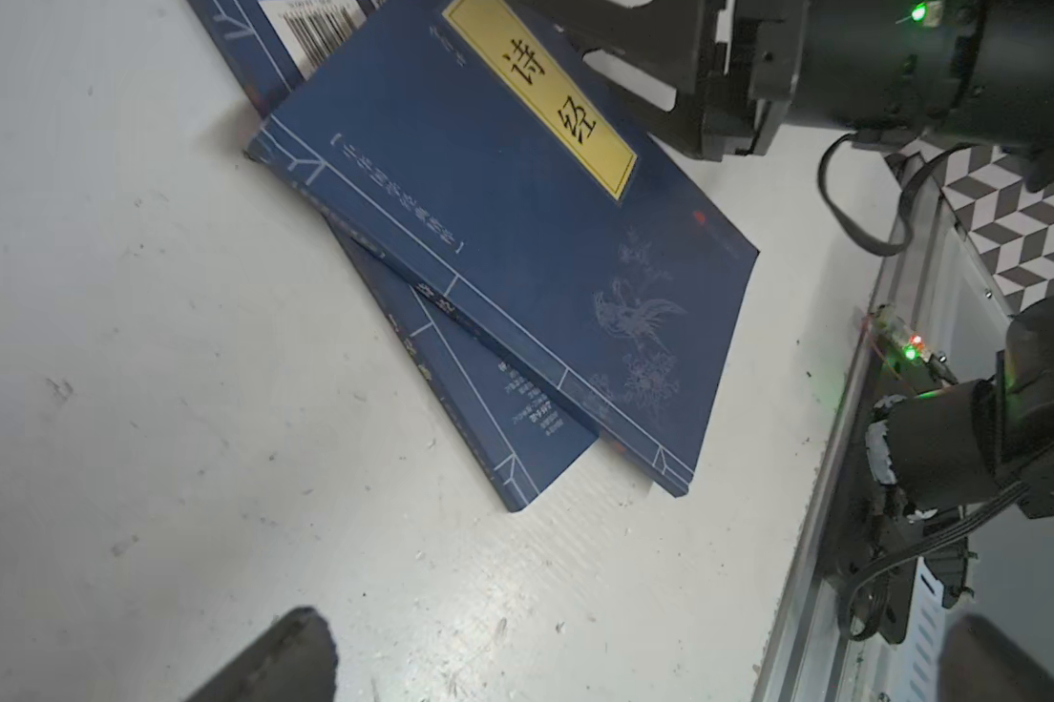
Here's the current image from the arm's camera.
The horizontal direction the dark book near (x=280, y=10) must move in the image to reach the yellow label is right.
To get the dark book near (x=280, y=10) to the position of the top book near (x=452, y=141), move it in camera terms 5.9 centimeters right, 4.1 centimeters down and 1.1 centimeters forward.
Sliding the yellow label over to the top book near (x=452, y=141) would move it in the image in this vertical direction: down.
